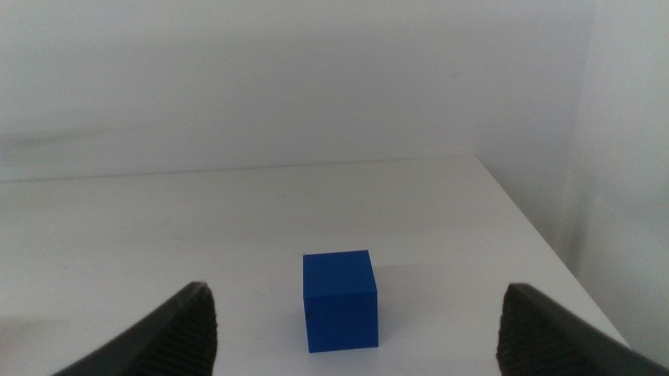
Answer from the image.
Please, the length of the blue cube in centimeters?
6.9 cm.
